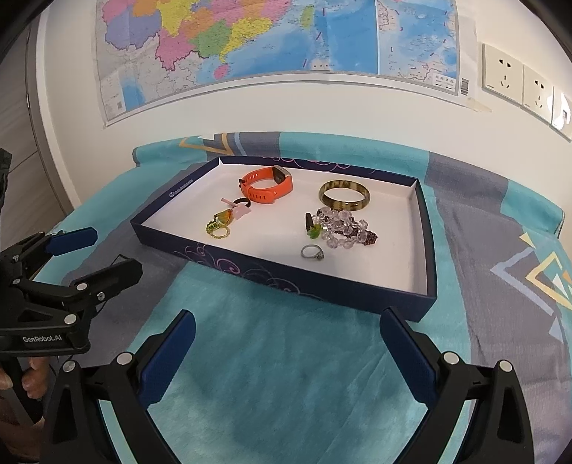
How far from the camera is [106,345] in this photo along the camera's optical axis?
0.129 m

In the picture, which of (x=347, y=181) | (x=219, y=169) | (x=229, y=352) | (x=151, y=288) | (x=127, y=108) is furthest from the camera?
(x=127, y=108)

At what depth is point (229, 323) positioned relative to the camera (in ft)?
0.495

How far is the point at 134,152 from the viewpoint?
49.9 cm

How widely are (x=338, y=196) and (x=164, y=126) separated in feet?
1.515

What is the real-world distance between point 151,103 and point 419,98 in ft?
1.879

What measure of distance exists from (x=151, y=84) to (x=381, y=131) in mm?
520

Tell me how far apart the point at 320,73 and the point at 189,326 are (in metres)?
0.378

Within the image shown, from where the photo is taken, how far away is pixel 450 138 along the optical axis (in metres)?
0.276

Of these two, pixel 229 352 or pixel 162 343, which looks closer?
pixel 162 343

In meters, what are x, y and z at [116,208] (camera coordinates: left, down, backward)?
(0.292, -0.046, -0.313)

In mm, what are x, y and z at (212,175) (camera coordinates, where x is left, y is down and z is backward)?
(115, -90, -336)

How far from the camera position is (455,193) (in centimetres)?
30.1

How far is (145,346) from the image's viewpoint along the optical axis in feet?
0.227

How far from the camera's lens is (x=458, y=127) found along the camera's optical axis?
0.259 m

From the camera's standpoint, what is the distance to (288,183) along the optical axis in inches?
10.75

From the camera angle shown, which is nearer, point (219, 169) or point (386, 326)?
point (386, 326)
